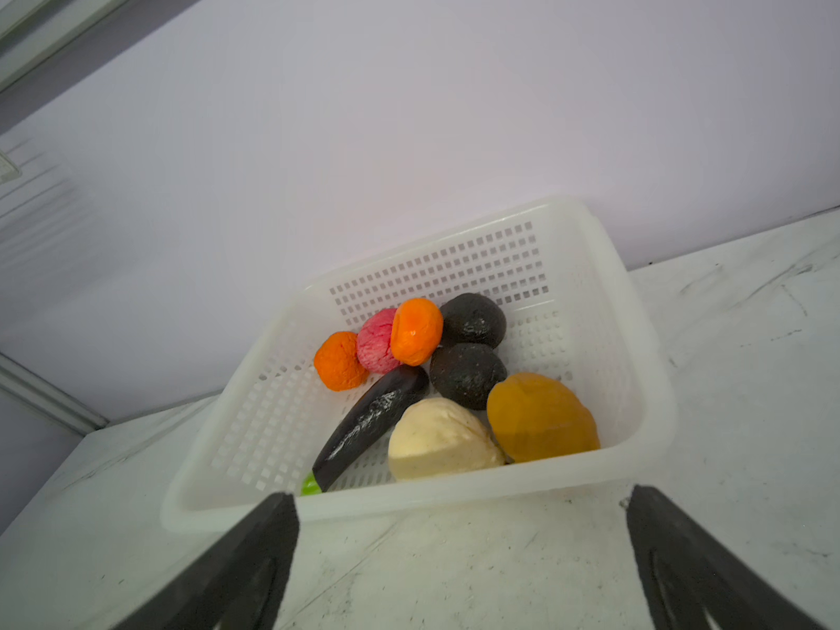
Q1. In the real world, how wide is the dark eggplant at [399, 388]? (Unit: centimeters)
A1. 3 centimeters.

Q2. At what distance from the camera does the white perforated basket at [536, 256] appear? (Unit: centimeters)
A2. 38 centimeters.

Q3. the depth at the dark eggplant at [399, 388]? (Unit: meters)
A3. 0.34 meters.

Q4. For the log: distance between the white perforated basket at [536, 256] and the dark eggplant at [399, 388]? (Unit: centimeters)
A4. 19 centimeters.

